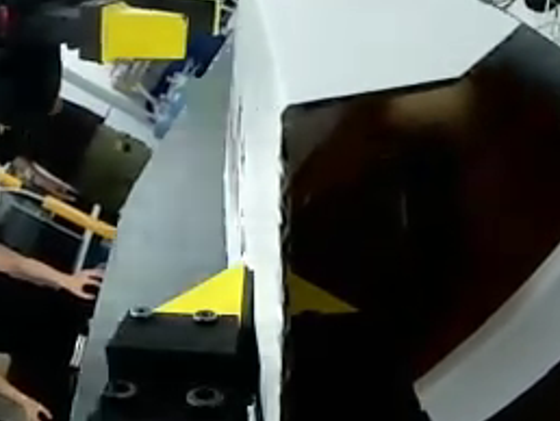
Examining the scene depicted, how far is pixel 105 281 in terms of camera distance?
0.749 m

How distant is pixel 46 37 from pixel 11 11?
2.5 cm

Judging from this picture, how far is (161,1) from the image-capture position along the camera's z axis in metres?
0.252

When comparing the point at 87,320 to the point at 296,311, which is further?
the point at 87,320

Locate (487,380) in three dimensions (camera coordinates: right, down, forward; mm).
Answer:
(60, 53, 120)

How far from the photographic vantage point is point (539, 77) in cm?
14.5

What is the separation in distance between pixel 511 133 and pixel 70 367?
192.1 cm

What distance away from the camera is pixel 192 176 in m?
0.522

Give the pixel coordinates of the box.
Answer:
(344, 16)

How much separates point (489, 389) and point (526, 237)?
0.049 metres

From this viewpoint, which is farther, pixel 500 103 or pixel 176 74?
pixel 176 74

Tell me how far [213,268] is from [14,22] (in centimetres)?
22.1

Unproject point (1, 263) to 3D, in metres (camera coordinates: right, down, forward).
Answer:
(-1.090, 0.270, 1.585)

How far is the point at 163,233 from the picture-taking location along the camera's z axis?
20.65 inches

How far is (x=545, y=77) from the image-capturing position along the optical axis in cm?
14.2

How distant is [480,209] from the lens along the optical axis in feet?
0.505

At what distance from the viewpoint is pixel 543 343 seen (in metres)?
0.110

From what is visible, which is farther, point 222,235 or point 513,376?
point 222,235
